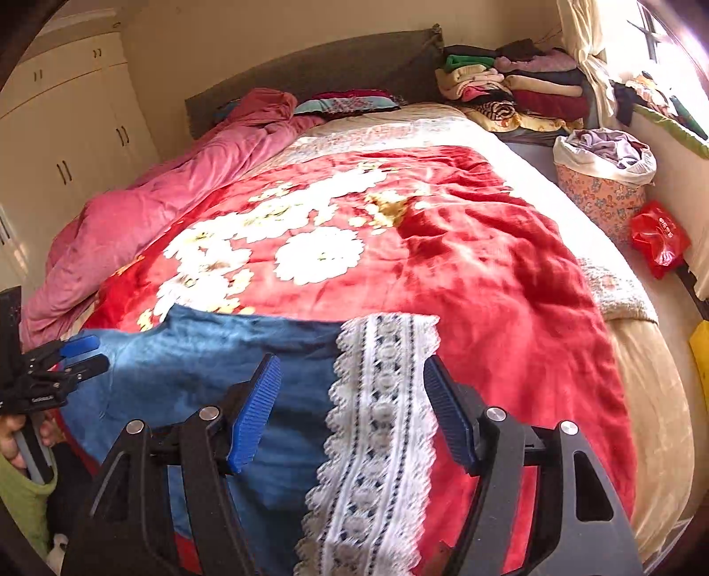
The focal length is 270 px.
### What's the camera depth reading for the spot at (436, 385) (cm)? Reply in plain English.
I'd estimate 9.8 centimeters.

### Quick one: depth of the spot at (372, 107) (cm)? Reply in plain English.
Its depth is about 131.9 centimeters.

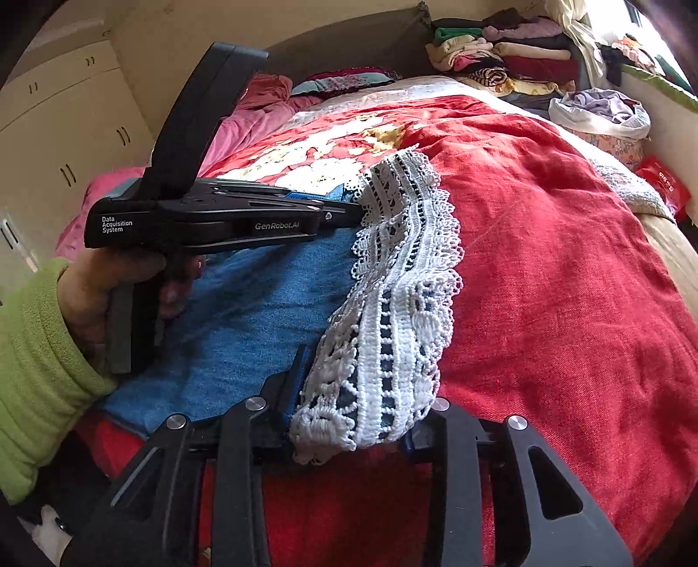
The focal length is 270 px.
### What's the camera depth reading for the spot at (431, 261) (cm)? Reply in plain English.
I'd estimate 11.0 centimeters.

### Quick one: depth of the spot at (305, 419) (cm)? Reply in plain English.
Its depth is about 7.4 centimeters.

